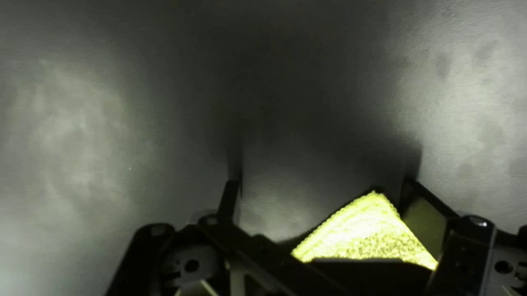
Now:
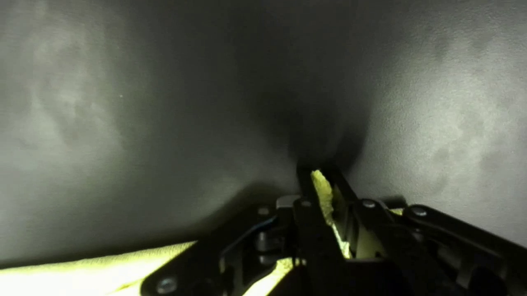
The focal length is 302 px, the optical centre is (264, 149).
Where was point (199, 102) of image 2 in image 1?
[206, 161]
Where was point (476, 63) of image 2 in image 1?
[483, 74]
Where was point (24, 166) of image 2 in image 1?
[50, 249]
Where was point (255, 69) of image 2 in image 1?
[256, 120]
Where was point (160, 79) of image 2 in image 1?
[165, 146]
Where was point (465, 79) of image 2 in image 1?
[474, 91]
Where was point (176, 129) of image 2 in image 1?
[188, 191]
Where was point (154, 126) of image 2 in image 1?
[167, 191]
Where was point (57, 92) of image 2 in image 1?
[69, 176]
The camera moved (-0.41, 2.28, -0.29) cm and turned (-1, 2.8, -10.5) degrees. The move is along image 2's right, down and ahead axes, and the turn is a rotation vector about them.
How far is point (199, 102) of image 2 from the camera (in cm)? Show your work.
In image 1: (206, 161)
Lens distortion: small
With the camera's turn undone = (206, 161) rotated by (1, -2.8, 10.5) degrees = (190, 144)
Shift in y = 144 − 102 = 42 px
Pixels from centre = 144 − 149 = -5 px
Depth = (focal length × move down − pixels from centre × move ahead) ÷ shift = (302 × 2.28 − (-5) × (-0.29)) ÷ 42 = (688.56 − 1.45) ÷ 42 = 687.11 ÷ 42 = 16.4 cm
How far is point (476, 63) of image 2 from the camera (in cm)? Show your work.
In image 1: (483, 74)
Lens distortion: small
With the camera's turn undone = (483, 74) rotated by (1, -2.8, 10.5) degrees = (472, 110)
Shift in y = 110 − 63 = 47 px
Pixels from centre = 110 − 149 = -39 px
Depth = (focal length × move down − pixels from centre × move ahead) ÷ shift = (302 × 2.28 − (-39) × (-0.29)) ÷ 47 = (688.56 − 11.31) ÷ 47 = 677.25 ÷ 47 = 14.4 cm
